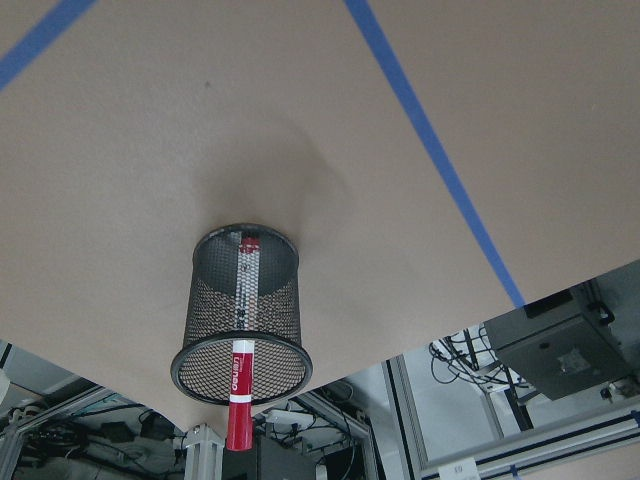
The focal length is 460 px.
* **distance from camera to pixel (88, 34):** 24.1cm
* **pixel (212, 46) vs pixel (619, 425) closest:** pixel (212, 46)
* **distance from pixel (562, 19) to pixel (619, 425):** 84.1cm
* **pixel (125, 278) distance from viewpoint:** 36.9cm
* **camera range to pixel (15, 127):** 27.3cm
